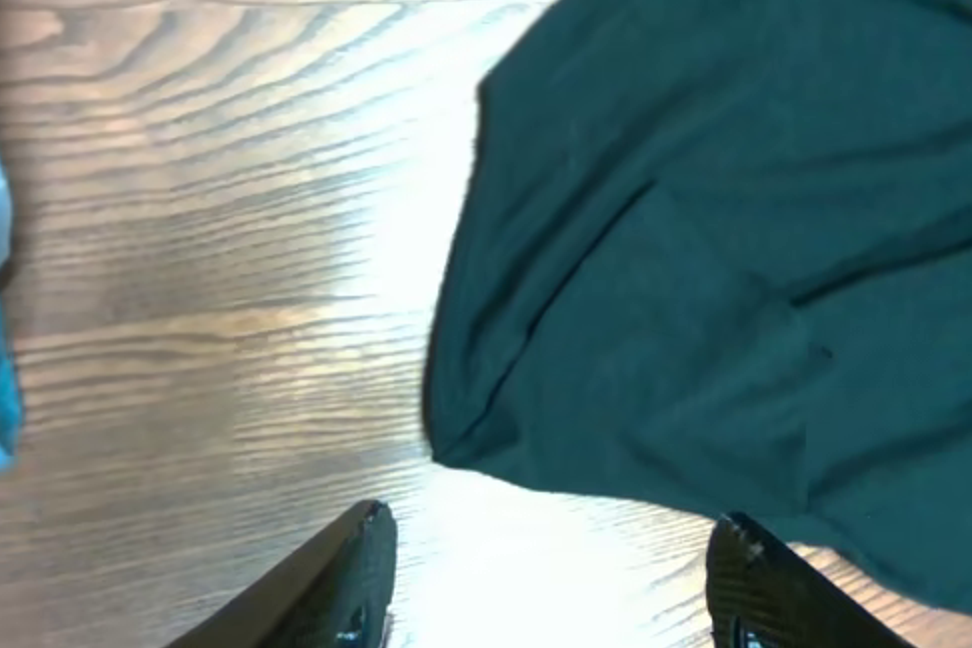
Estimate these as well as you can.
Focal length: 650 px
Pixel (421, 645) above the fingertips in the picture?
No.

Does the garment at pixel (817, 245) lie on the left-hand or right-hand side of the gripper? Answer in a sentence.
Relative to the end effector, the garment at pixel (817, 245) falls on the right.

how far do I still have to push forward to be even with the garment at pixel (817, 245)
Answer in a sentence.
For the fingertips to be even with the garment at pixel (817, 245), the arm must advance 26 cm.

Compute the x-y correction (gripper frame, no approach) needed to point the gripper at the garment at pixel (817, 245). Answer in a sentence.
The sideways and vertical offset from the gripper's axis to the garment at pixel (817, 245) is 14 cm right and 5 cm down.

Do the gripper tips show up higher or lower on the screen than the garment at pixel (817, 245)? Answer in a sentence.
The gripper tips are lower in the image.

